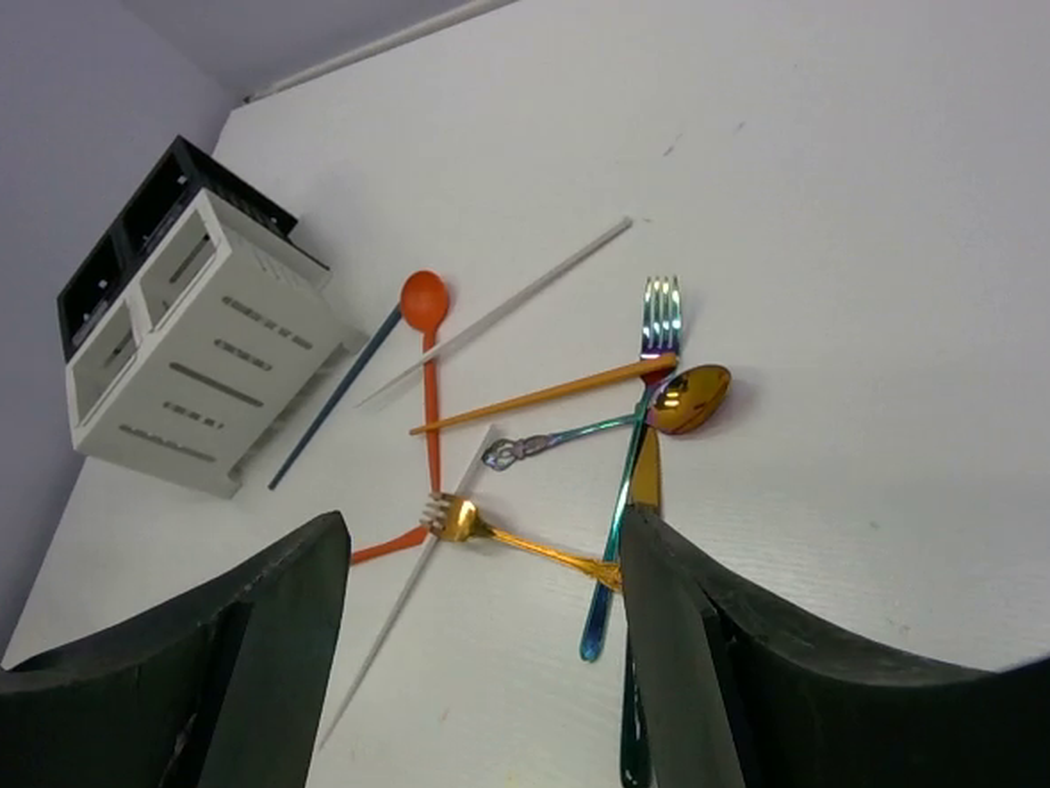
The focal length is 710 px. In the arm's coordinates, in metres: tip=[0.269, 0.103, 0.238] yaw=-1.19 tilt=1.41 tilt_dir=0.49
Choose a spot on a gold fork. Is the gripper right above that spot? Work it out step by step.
Gold fork: pixel (451, 516)
Spot straight below the gripper: (779, 674)
Gap right in the picture ≈ -0.164 m
Gap up in the picture ≈ 0.104 m
Picture right, in the arm's axes = (cos(yaw), sin(yaw)) = (cos(-1.19), sin(-1.19)) = (0.372, -0.928)
Picture up, in the arm's axes = (-sin(yaw), cos(yaw)) = (0.928, 0.372)
Move = gap right · picture right + gap up · picture up = -0.164 · (0.372, -0.928) + 0.104 · (0.928, 0.372) = (0.036, 0.191) m
New position = tip + move = (0.269, 0.103) + (0.036, 0.191) = (0.305, 0.294) m
Length of the move = √(0.036² + 0.191²) = 0.194 m
Lined up (within 0.02 m)? 0.194 ≥ 0.02, so no
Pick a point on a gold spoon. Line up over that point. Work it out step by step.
Gold spoon: pixel (692, 396)
Spot straight below the gripper: (779, 674)
Gap right in the picture ≈ -0.011 m
Gap up in the picture ≈ 0.132 m
Picture right, in the arm's axes = (cos(yaw), sin(yaw)) = (cos(-1.19), sin(-1.19)) = (0.372, -0.928)
Picture up, in the arm's axes = (-sin(yaw), cos(yaw)) = (0.928, 0.372)
Move = gap right · picture right + gap up · picture up = -0.011 · (0.372, -0.928) + 0.132 · (0.928, 0.372) = (0.118, 0.059) m
New position = tip + move = (0.269, 0.103) + (0.118, 0.059) = (0.387, 0.162) m
Length of the move = √(0.118² + 0.059²) = 0.132 m
Already lined up (within 0.02 m)? 0.132 ≥ 0.02, so no
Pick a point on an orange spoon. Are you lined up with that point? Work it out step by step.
Orange spoon: pixel (423, 293)
Spot straight below the gripper: (779, 674)
Gap right in the picture ≈ -0.188 m
Gap up in the picture ≈ 0.278 m
Picture right, in the arm's axes = (cos(yaw), sin(yaw)) = (cos(-1.19), sin(-1.19)) = (0.372, -0.928)
Picture up, in the arm's axes = (-sin(yaw), cos(yaw)) = (0.928, 0.372)
Move = gap right · picture right + gap up · picture up = -0.188 · (0.372, -0.928) + 0.278 · (0.928, 0.372) = (0.188, 0.278) m
New position = tip + move = (0.269, 0.103) + (0.188, 0.278) = (0.457, 0.381) m
Length of the move = √(0.188² + 0.278²) = 0.336 m
Lined up (within 0.02 m)? 0.336 ≥ 0.02, so no
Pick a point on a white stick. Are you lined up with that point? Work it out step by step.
White stick: pixel (621, 227)
Spot straight below the gripper: (779, 674)
Gap right in the picture ≈ -0.042 m
Gap up in the picture ≈ 0.273 m
Picture right, in the arm's axes = (cos(yaw), sin(yaw)) = (cos(-1.19), sin(-1.19)) = (0.372, -0.928)
Picture up, in the arm's axes = (-sin(yaw), cos(yaw)) = (0.928, 0.372)
Move = gap right · picture right + gap up · picture up = -0.042 · (0.372, -0.928) + 0.273 · (0.928, 0.372) = (0.238, 0.141) m
New position = tip + move = (0.269, 0.103) + (0.238, 0.141) = (0.507, 0.244) m
Length of the move = √(0.238² + 0.141²) = 0.277 m
Lined up (within 0.02 m)? 0.277 ≥ 0.02, so no
